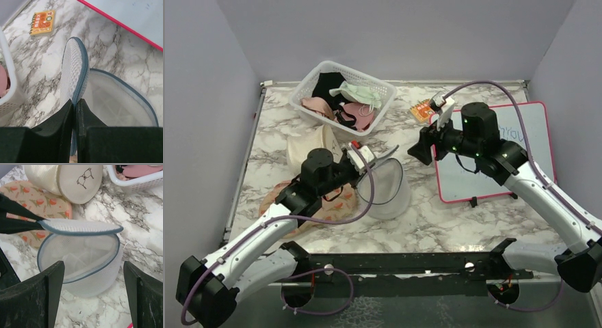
| sideways move to the peach floral pouch at column 38, row 201 (cm; count right as positive) | -18.3 |
| lateral correction for the cream cylindrical bag at column 69, row 177 | left |
| fingertips → the lid at column 80, row 226 (cm) | 9.8 |
| end effector to the cream cylindrical bag at column 69, row 177 axial (cm) | 30.7 |
